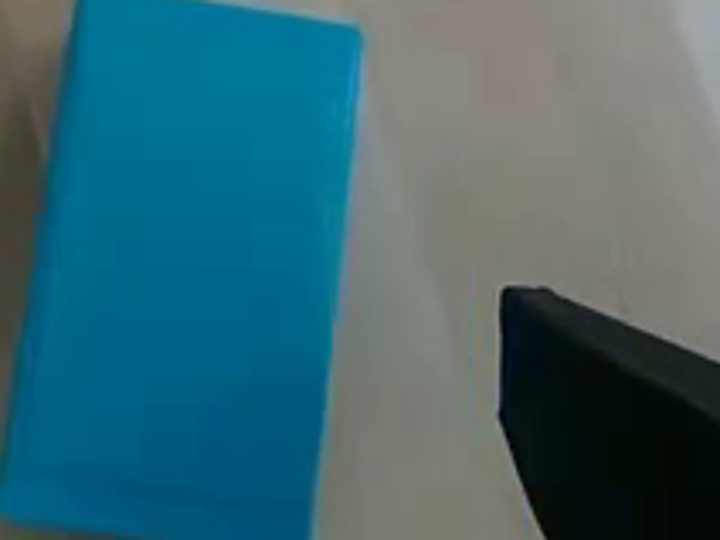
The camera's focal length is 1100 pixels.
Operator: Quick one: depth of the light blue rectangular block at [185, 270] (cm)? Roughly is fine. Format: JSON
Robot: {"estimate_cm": 13}
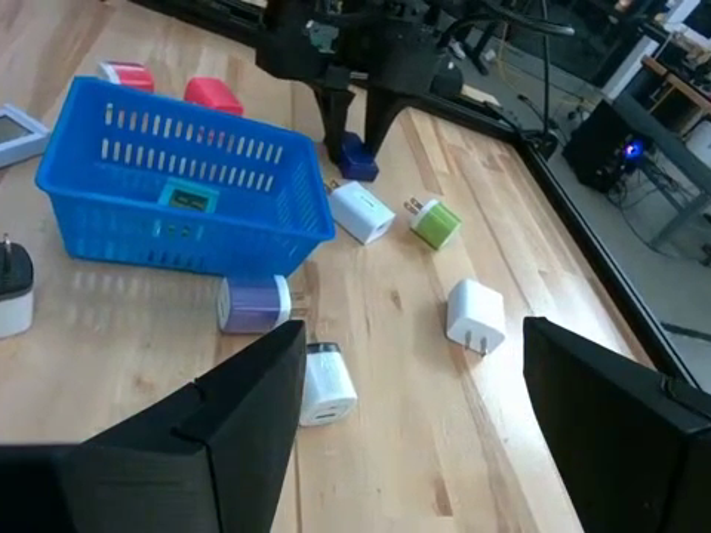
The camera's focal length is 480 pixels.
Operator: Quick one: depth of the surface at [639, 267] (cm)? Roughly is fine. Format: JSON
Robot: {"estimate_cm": 265}
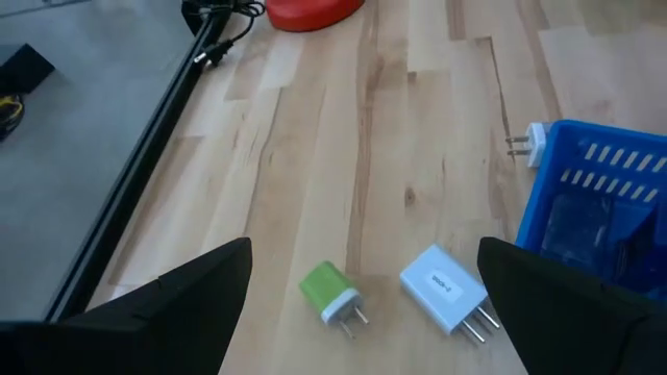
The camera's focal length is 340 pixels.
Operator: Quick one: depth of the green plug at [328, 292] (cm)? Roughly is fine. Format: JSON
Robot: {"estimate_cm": 22}
